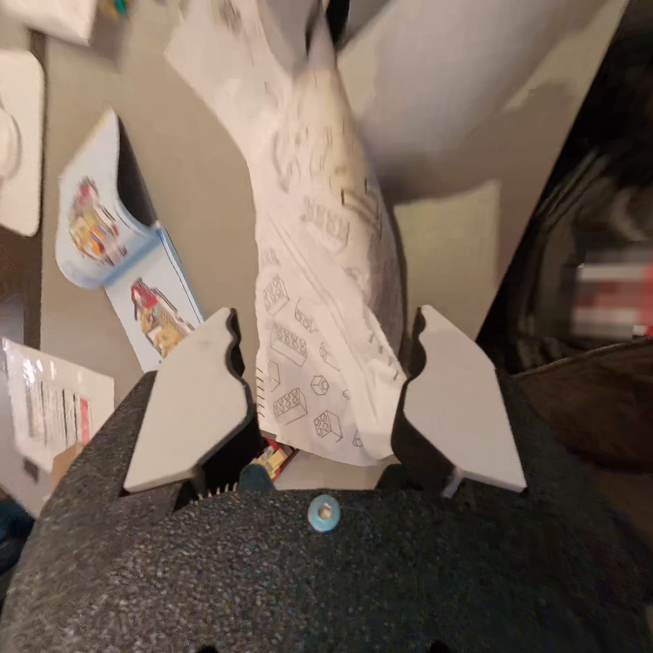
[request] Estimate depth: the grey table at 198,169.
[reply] 28.1 centimeters.
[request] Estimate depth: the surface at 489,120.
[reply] 18.7 centimeters.
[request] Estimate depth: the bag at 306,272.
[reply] 13.2 centimeters.
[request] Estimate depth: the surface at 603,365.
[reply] 21.8 centimeters.
